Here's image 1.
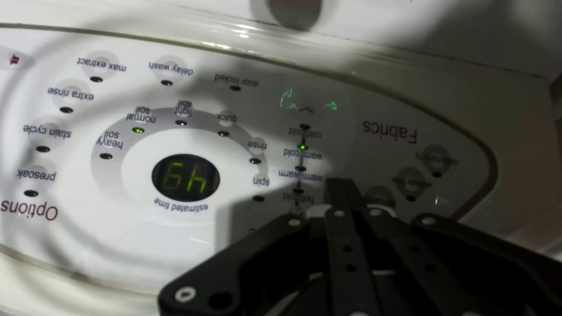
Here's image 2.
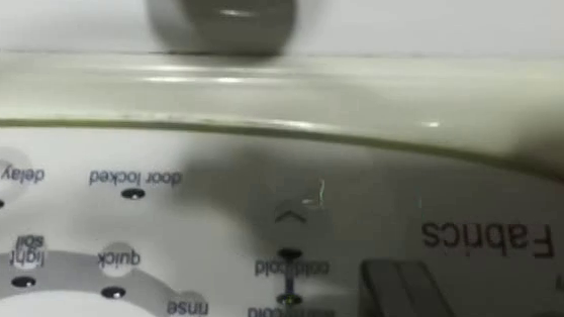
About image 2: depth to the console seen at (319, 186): 201 mm.
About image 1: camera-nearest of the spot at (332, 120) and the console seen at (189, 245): The console seen at (189, 245).
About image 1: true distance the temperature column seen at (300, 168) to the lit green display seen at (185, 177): 61 mm.
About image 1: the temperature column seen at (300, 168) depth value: 176 mm.
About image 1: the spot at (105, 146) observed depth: 164 mm.
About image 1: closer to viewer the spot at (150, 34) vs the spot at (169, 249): The spot at (169, 249).
